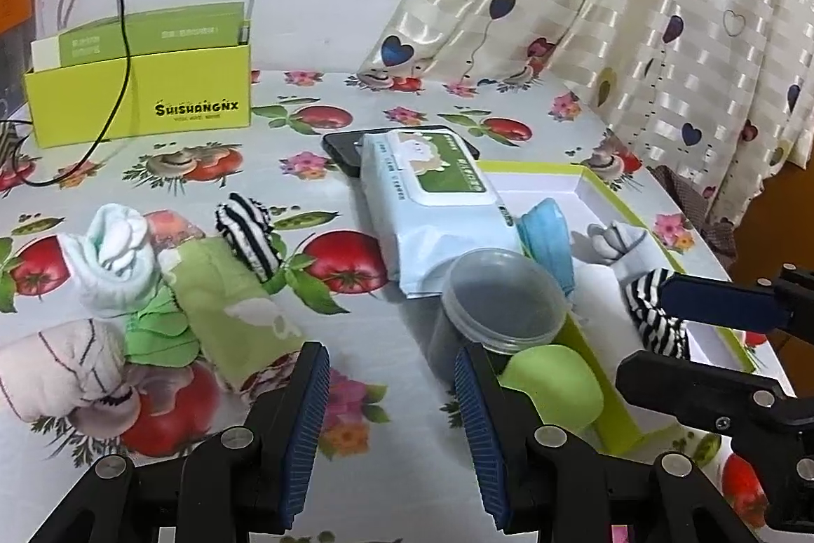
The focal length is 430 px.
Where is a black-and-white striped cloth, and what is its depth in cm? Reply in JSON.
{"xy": [245, 226], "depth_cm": 23.6}
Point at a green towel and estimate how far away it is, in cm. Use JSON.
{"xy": [241, 327], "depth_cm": 21.1}
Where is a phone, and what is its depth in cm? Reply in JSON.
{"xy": [342, 146], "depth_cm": 41.7}
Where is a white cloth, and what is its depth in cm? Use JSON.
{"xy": [112, 264], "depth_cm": 21.0}
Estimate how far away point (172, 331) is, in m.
0.235
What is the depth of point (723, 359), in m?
0.260
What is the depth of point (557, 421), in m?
0.167
